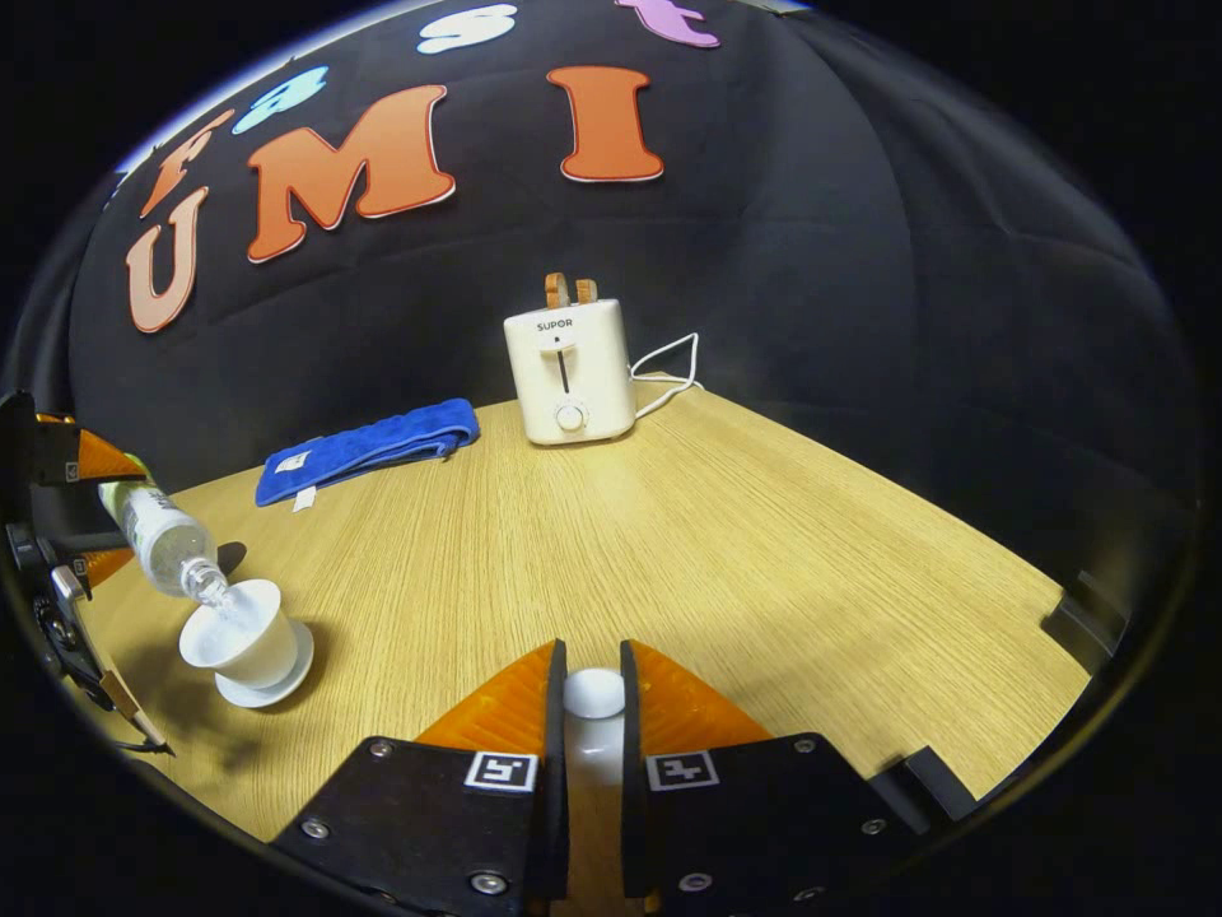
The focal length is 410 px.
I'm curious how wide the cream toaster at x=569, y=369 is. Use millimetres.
About 129 millimetres across.
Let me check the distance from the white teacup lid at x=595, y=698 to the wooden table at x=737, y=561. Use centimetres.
Straight line: 15.0 centimetres.
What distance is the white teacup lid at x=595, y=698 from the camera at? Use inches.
It's roughly 4.3 inches from the lens.
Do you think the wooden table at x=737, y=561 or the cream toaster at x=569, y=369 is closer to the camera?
The wooden table is closer to the camera.
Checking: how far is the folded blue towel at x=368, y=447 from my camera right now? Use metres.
About 0.504 metres.
